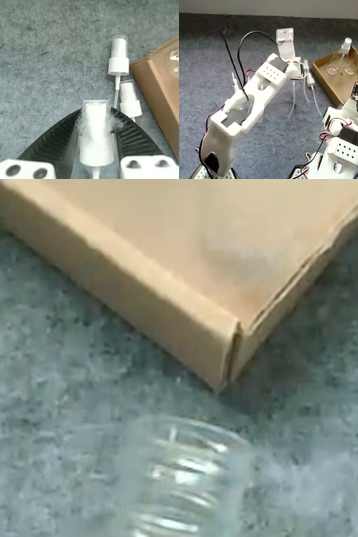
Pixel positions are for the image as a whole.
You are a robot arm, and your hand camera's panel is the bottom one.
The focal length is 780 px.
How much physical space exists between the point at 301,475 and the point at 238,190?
7.6 centimetres

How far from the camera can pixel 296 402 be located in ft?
0.639

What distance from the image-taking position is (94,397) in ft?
0.640

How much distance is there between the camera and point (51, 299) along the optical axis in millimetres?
202

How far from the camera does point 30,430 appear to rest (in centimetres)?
19.3

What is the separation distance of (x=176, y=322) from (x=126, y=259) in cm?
1.7

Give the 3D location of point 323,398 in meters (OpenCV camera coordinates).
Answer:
(0.036, 0.010, 0.195)

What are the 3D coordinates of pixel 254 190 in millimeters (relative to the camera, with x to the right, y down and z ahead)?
(19, -43, 209)

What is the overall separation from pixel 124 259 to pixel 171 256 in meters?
0.048

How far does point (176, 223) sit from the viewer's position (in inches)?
8.13

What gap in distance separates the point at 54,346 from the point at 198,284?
4.0 centimetres

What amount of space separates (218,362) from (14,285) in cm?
6.5

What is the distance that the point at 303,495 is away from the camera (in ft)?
0.618

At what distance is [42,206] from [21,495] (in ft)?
0.231

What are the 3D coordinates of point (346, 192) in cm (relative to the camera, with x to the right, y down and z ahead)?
(4.3, -4.2, 20.9)

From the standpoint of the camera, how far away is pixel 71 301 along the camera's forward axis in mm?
202

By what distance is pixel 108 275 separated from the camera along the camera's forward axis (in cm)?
17.0

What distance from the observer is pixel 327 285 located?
20.3 centimetres
